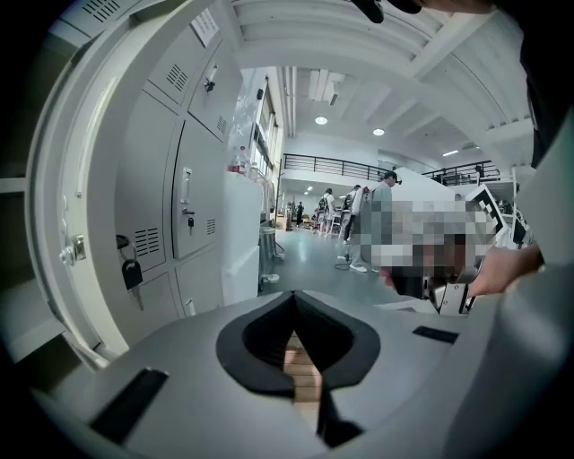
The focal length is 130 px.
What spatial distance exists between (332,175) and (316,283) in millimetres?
4933

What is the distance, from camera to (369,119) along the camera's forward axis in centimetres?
407.4

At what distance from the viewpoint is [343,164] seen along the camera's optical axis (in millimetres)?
5245

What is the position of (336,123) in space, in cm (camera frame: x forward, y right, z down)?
(487.5, 209.3, -454.1)

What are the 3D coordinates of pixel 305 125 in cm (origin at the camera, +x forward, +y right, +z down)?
(504.5, 71.9, -439.0)

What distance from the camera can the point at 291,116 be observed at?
14.269 feet

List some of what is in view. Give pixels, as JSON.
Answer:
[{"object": "hanging key", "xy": [132, 272]}]

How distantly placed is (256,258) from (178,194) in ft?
2.742

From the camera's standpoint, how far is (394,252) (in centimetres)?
12.9

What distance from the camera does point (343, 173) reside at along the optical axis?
208.58 inches

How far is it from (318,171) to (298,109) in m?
2.697

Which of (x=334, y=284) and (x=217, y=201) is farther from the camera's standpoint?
(x=334, y=284)

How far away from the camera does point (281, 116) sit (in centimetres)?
425.6

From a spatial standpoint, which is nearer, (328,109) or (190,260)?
(190,260)

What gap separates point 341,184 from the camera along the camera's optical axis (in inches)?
207.74

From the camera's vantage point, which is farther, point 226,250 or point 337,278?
point 337,278

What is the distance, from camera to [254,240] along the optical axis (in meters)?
1.027

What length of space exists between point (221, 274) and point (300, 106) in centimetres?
611.1
